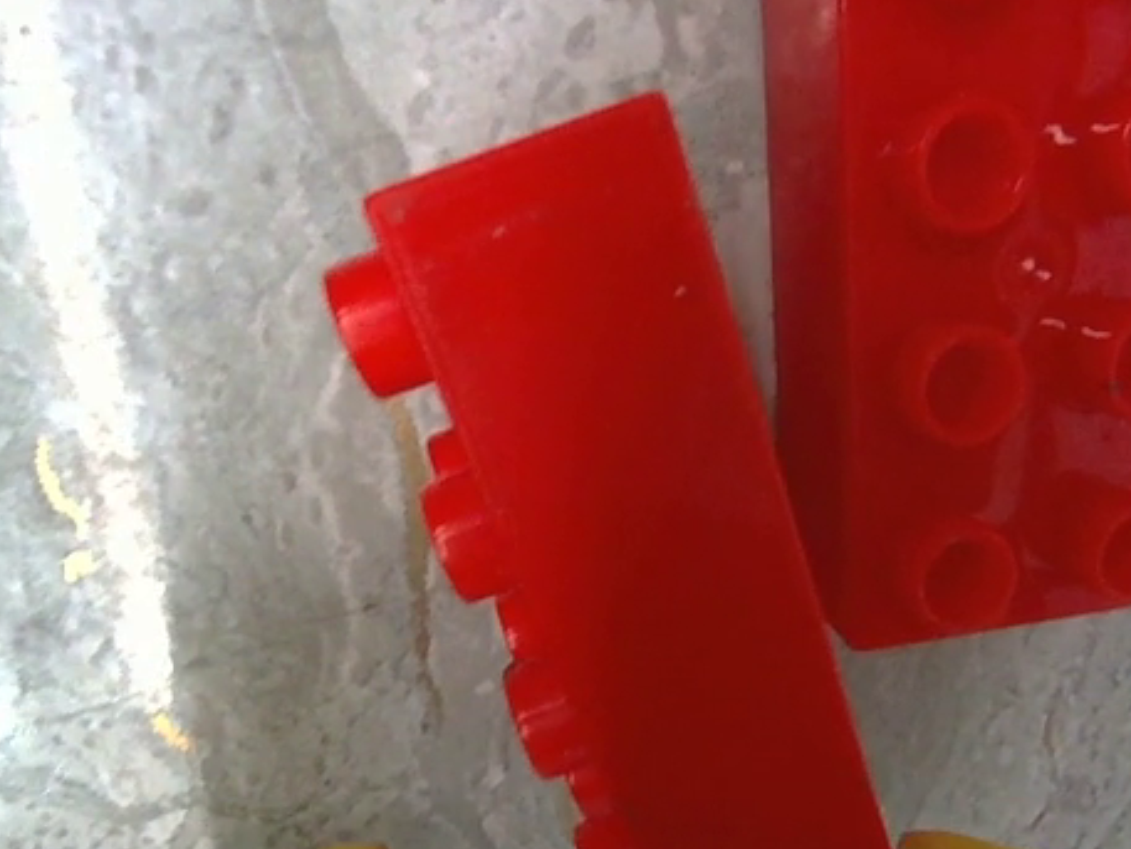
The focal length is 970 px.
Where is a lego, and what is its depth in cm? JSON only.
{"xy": [543, 278], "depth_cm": 5.8}
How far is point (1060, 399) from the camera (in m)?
0.08
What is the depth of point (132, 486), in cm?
8.7
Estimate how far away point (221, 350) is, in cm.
8.5
